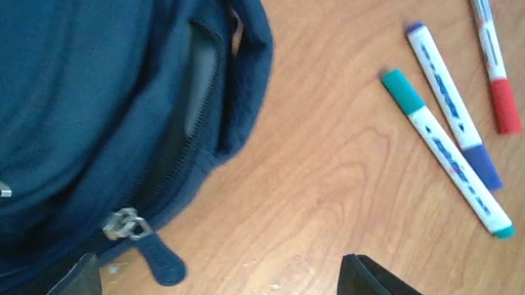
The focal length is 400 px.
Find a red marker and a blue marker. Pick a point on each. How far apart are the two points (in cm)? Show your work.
Red marker: at (509, 120), depth ≈ 26.7 cm
Blue marker: at (420, 38), depth ≈ 27.2 cm
Offset across the image ≈ 8.1 cm
Depth offset = 27.2 − 26.7 = 0.5 cm
Distance = √(offset across the image² + depth offset²) = √(8.1² + 0.5²) = 8.1 cm
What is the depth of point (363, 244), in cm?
22.3
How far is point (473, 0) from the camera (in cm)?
30.4
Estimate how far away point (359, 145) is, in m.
0.243
